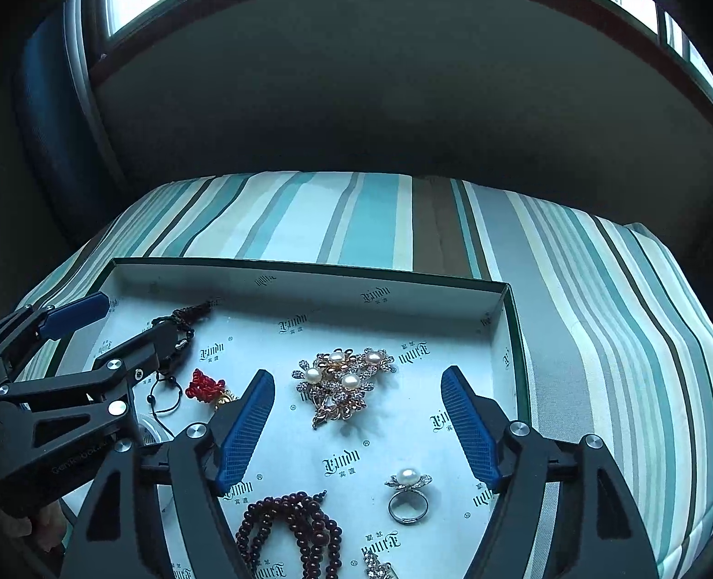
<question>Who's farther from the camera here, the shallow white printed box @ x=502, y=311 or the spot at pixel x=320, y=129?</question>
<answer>The spot at pixel x=320, y=129</answer>
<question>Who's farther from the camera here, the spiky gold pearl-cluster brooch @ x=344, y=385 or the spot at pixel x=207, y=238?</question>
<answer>The spot at pixel x=207, y=238</answer>
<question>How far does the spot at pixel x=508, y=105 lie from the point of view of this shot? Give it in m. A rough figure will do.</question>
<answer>0.39m</answer>
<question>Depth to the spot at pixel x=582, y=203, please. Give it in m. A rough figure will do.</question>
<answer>0.48m</answer>
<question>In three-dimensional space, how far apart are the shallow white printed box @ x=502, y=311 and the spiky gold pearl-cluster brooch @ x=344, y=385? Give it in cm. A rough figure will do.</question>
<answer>10cm</answer>
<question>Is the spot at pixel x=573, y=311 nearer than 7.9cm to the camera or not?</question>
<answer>Nope</answer>
